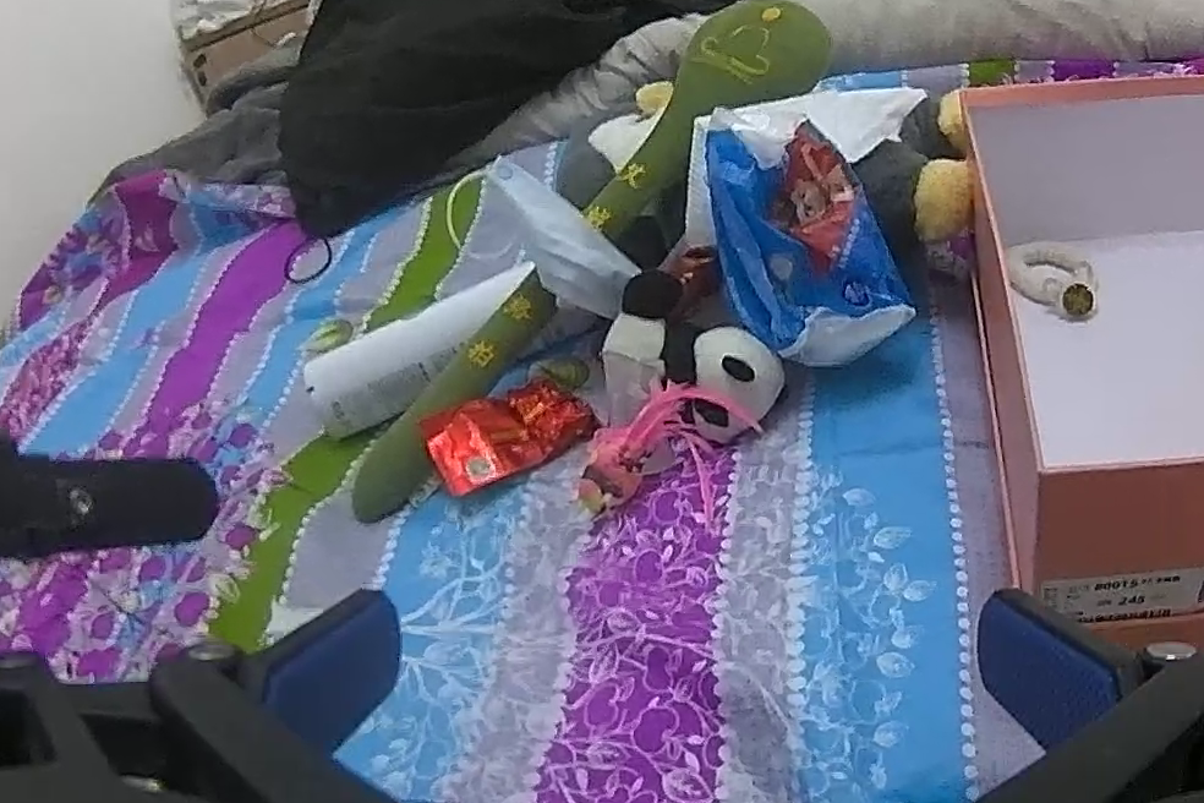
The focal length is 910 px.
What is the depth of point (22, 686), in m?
0.07
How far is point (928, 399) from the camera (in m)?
0.50
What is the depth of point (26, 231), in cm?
137.1
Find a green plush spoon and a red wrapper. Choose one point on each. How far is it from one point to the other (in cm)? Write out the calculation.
Green plush spoon: at (753, 52), depth ~ 57.9 cm
Red wrapper: at (488, 438), depth ~ 52.3 cm
Difference across the image ~ 29.9 cm
Depth difference = 57.9 - 52.3 = 5.6 cm
Straight-line distance = sqrt(difference across the image**2 + depth difference**2) = sqrt(29.9**2 + 5.6**2) = 30.4 cm
